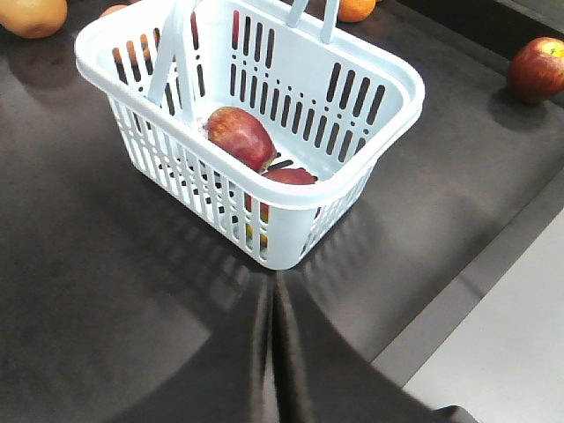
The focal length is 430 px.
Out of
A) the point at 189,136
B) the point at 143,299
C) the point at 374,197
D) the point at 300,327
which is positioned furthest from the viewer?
the point at 374,197

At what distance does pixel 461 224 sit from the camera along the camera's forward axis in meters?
0.459

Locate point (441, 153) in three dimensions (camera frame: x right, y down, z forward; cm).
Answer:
(20.1, -4.8, 52.5)

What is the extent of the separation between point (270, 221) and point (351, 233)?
137mm

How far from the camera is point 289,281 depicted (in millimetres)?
108

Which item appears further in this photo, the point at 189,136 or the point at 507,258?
the point at 507,258

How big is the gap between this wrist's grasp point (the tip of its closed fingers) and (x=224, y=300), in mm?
278

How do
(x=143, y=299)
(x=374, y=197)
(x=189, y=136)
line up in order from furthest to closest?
(x=374, y=197) → (x=143, y=299) → (x=189, y=136)

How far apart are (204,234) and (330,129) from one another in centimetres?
17.1

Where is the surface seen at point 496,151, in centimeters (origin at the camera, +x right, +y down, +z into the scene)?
(27.2, -5.2, 53.4)

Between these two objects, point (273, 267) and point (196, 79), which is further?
point (196, 79)

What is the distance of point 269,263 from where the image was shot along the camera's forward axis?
39.3cm

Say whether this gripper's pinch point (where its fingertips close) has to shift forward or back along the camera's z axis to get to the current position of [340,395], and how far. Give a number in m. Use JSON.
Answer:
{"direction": "back", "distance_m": 0.057}

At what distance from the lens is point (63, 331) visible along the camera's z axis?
0.358 meters

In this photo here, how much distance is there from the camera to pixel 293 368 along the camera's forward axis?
0.237 feet

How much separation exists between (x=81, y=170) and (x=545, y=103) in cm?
60.1

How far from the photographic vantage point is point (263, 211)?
1.163ft

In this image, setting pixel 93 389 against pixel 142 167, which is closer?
pixel 93 389

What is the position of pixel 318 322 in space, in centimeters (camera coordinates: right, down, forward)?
(0.9, 2.6, 8.8)

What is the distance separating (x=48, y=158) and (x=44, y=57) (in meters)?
0.195

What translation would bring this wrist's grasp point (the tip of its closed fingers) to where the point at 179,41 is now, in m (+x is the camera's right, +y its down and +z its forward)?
(-0.058, -0.123, 0.145)

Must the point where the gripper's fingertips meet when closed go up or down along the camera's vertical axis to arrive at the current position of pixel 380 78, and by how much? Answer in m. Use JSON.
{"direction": "up", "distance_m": 0.131}

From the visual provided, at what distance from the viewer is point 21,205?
17.21 inches

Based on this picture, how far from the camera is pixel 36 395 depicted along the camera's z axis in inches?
12.78

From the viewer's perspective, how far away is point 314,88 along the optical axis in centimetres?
44.2

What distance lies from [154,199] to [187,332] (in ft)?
0.492

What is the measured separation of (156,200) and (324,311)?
20.4 cm
